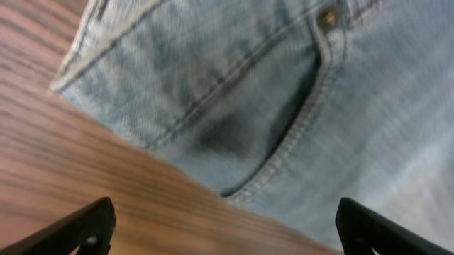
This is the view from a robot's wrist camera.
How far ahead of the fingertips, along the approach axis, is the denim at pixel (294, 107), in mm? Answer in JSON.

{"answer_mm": 51}

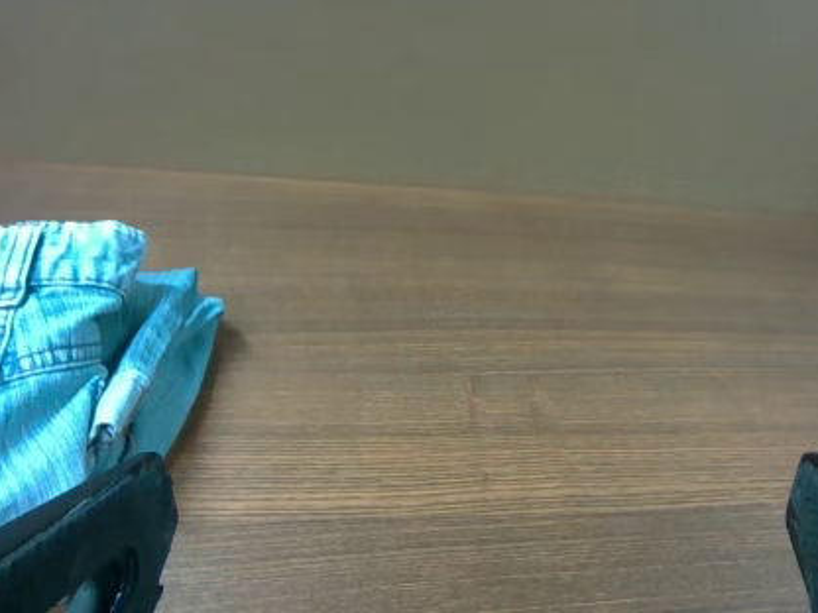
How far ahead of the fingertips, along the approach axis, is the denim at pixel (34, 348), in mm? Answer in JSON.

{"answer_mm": 142}

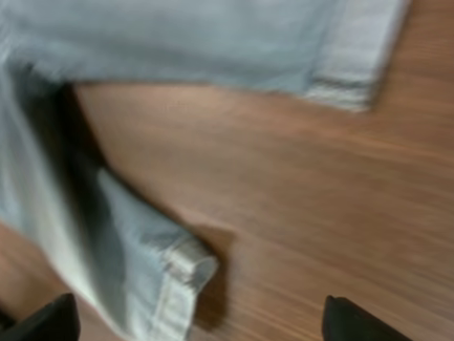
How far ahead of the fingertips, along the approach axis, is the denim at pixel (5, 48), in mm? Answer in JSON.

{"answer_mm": 331}

